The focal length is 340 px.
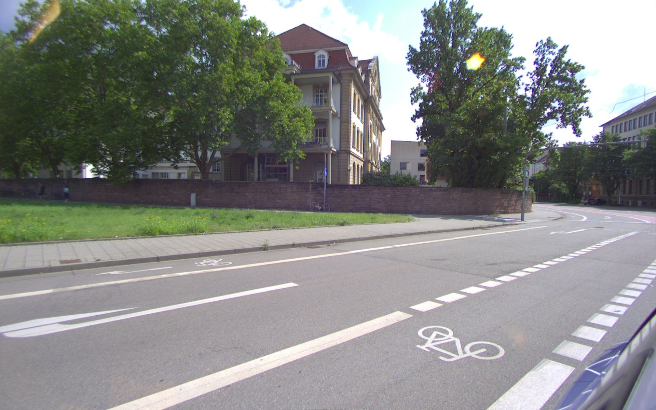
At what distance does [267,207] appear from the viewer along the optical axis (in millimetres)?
28429

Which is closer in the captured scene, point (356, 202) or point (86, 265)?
point (86, 265)

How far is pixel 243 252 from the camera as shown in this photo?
954 centimetres

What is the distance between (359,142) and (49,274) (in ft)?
139

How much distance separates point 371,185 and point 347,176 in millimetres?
12385

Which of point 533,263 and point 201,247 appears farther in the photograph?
point 201,247

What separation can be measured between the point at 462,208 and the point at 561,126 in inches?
426

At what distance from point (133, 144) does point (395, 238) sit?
22.3 m

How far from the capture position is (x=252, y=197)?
2870 cm

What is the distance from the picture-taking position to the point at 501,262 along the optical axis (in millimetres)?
8143

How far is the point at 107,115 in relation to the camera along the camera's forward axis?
86.8 ft

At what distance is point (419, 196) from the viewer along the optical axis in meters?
28.1

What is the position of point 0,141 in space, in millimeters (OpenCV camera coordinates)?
(-30888, -5490, 32378)

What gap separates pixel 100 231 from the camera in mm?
10734

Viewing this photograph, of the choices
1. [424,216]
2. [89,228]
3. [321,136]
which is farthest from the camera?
[321,136]

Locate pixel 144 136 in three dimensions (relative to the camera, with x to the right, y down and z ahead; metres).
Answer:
(-14.34, -4.97, 27.06)

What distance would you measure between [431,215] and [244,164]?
26.1 metres

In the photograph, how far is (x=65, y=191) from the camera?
33876 millimetres

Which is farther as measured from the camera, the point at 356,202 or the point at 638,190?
the point at 638,190

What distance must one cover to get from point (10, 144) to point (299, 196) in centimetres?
3297

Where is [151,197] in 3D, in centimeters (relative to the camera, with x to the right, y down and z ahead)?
(-1614, -29, 3185)

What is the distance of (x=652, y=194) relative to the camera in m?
67.7

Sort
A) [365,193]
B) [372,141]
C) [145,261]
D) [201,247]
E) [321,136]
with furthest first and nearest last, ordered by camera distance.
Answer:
[372,141] → [321,136] → [365,193] → [201,247] → [145,261]
